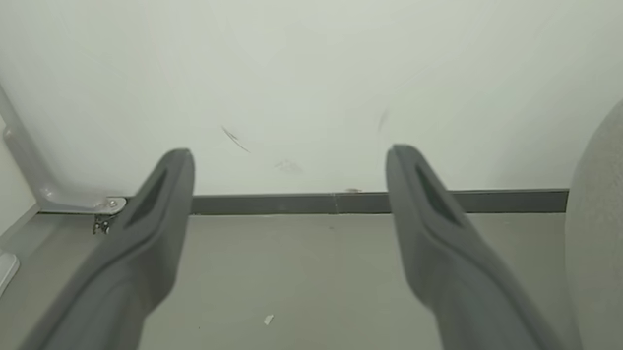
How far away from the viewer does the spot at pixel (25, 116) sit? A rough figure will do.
0.85 metres from the camera.
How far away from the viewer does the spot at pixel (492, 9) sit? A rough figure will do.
0.59 metres from the camera.
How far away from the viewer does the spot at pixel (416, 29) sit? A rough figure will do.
0.62 metres from the camera.
